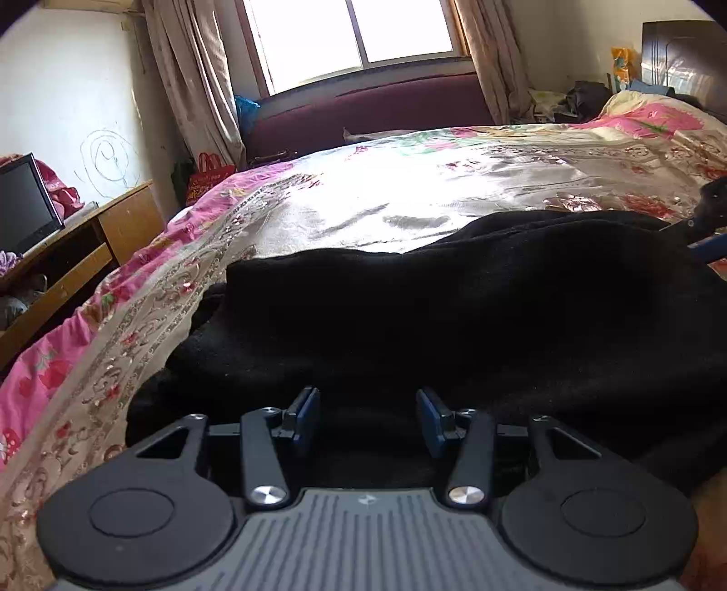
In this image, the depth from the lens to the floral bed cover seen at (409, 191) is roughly 46.1 centimeters.
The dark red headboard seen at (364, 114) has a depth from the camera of 176.1 centimeters.
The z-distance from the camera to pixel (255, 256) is 36.3 centimeters.
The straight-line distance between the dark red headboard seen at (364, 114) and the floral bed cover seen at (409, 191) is 165.6 centimeters.
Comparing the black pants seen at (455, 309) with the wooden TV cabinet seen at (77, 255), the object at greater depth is the wooden TV cabinet.
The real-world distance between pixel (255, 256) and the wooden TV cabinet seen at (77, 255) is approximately 98.7 centimeters.
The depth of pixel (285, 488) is 6.3 centimeters.
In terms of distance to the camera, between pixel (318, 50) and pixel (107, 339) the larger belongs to pixel (318, 50).
